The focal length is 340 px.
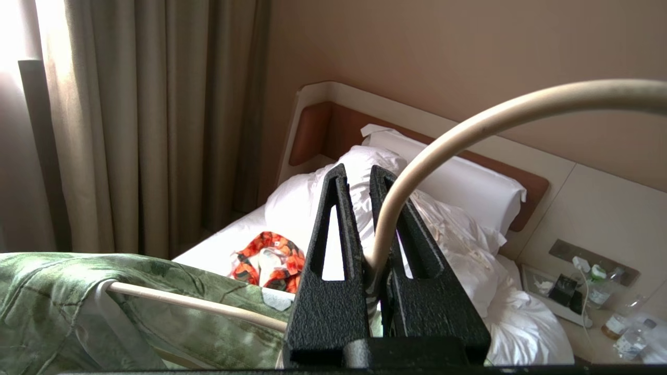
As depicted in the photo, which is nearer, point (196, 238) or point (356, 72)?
point (356, 72)

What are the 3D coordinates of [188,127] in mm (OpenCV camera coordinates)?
(-771, -323, 1762)

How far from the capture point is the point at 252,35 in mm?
1895

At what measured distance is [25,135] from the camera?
4.377 ft

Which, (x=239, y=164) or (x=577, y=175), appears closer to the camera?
(x=577, y=175)

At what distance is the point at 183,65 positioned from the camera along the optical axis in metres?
1.666

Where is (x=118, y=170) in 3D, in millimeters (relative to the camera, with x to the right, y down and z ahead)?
(-984, -84, 1506)

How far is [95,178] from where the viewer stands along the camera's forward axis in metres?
1.400

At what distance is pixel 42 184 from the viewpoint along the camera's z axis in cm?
143.1

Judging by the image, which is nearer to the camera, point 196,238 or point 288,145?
point 288,145

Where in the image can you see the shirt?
[52, 291]

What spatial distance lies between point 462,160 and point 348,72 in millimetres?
752

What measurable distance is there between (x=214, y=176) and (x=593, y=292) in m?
2.082

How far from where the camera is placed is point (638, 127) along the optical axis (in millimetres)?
1314

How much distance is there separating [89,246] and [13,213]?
315 mm

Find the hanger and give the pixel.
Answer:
(468, 130)

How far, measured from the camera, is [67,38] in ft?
3.872

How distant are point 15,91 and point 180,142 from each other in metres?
0.653

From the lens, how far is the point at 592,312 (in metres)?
1.544
